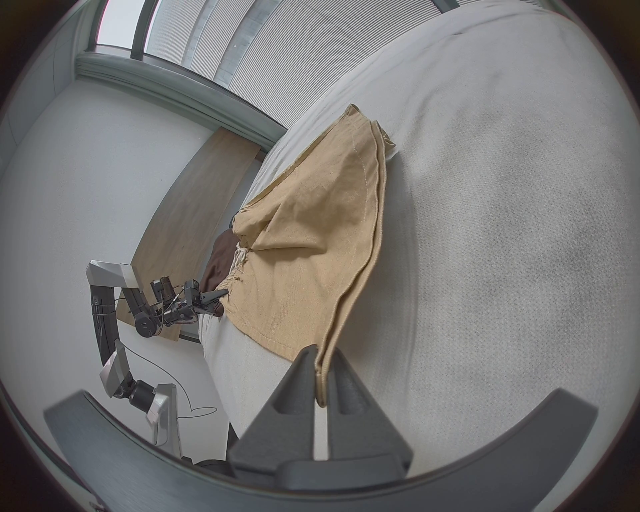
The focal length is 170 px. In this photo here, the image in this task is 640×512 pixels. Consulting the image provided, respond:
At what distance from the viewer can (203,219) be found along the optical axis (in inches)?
37.14

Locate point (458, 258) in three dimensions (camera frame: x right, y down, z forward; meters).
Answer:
(0.084, 0.001, 0.087)

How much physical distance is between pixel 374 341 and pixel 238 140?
64.05 inches

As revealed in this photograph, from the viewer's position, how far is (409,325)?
0.312 ft

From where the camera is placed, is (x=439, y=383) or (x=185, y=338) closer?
(x=439, y=383)

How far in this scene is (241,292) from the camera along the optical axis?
35.4cm

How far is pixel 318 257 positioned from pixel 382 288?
88mm

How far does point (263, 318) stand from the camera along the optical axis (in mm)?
236

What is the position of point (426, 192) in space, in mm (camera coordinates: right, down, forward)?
(85, -51, 119)

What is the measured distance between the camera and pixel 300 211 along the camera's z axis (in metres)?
0.197

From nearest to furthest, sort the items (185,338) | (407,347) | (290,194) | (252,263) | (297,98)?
1. (407,347)
2. (290,194)
3. (252,263)
4. (185,338)
5. (297,98)

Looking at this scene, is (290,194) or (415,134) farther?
(290,194)

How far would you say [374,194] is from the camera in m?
0.120

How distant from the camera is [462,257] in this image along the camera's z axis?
8.5cm

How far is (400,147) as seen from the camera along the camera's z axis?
0.155 metres

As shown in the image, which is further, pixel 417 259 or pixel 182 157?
pixel 182 157

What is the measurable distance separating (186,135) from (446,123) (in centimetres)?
165.5

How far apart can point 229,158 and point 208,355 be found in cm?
128.8

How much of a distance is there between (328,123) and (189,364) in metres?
1.308

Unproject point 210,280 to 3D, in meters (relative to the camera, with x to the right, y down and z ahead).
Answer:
(-0.376, 0.082, 0.534)

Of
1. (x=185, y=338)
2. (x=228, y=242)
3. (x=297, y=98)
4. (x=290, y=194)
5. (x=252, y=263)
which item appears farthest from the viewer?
(x=297, y=98)

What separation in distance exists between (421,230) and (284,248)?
0.198m

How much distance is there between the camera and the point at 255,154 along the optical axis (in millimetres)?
1247
